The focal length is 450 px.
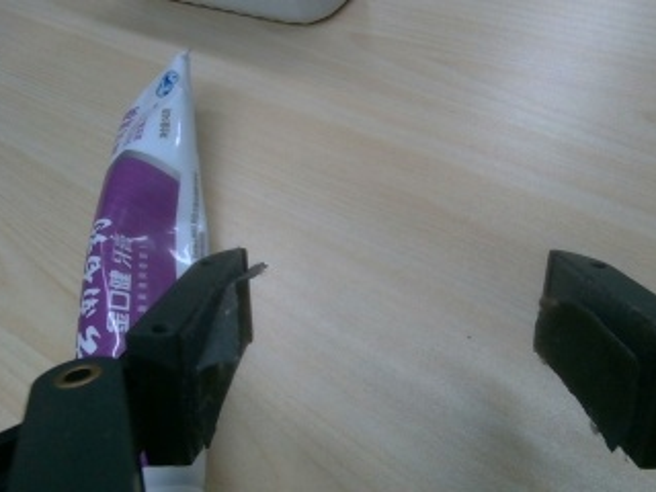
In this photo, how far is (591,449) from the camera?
0.116 meters

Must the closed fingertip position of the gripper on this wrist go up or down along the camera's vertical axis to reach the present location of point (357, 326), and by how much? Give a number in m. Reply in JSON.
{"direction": "down", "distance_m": 0.020}

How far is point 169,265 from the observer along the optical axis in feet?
0.468

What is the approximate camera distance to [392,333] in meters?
0.143

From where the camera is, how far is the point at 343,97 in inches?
8.34

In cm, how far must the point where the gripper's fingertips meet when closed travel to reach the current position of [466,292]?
4.8

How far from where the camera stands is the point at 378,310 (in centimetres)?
14.8

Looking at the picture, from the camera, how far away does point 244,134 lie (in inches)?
8.08

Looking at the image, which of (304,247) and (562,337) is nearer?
(562,337)

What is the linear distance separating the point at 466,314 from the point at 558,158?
0.081 m

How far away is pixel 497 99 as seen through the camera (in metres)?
0.198

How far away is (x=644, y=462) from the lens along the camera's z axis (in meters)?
0.067

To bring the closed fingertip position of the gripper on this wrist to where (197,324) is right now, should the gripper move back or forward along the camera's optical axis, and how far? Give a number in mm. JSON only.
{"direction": "back", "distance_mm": 40}

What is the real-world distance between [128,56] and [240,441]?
8.74 inches

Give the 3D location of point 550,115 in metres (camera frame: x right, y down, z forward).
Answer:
(0.097, -0.057, 0.188)

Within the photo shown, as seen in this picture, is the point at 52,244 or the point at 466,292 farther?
the point at 52,244

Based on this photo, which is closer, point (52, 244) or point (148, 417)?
point (148, 417)

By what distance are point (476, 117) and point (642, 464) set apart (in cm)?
15.6

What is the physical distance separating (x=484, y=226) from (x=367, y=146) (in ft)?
0.203

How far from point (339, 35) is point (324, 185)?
10.7 cm

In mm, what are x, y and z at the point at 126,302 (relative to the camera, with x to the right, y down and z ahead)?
(-56, 16, 127)

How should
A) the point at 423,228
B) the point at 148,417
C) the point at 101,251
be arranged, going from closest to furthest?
1. the point at 148,417
2. the point at 101,251
3. the point at 423,228

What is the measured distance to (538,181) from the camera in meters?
0.169

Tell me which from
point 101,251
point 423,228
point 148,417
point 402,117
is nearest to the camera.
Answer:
point 148,417

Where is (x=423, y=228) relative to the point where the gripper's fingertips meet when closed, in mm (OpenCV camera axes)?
(20, -13, 52)

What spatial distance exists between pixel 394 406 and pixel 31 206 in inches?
6.80

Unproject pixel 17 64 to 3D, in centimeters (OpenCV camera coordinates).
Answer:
(-17.7, -10.4, 26.3)
